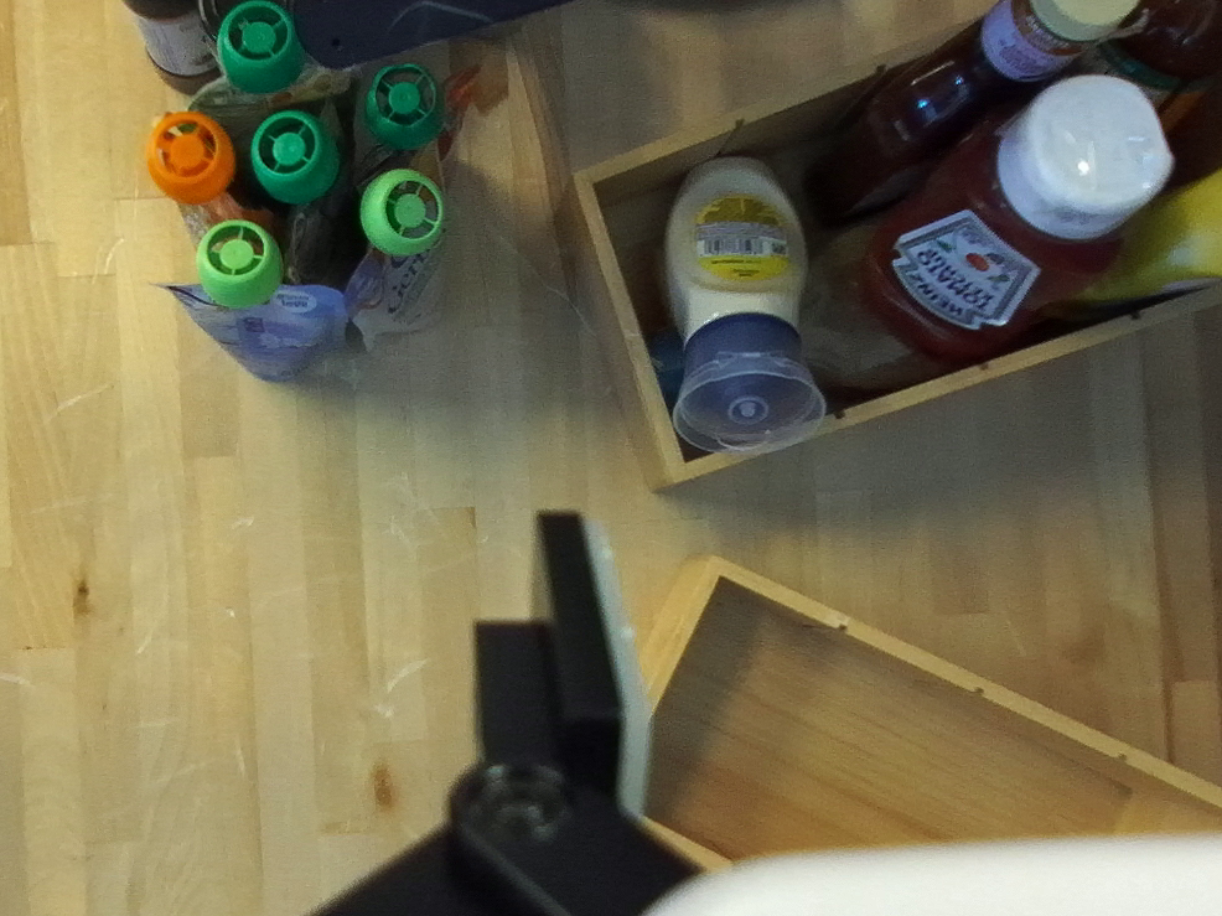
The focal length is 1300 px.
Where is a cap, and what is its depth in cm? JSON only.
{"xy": [1081, 154], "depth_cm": 44.3}
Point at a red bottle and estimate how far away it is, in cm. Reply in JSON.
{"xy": [990, 247], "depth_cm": 49.6}
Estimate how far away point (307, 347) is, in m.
0.573
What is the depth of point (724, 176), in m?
0.598
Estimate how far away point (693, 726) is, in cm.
63.1
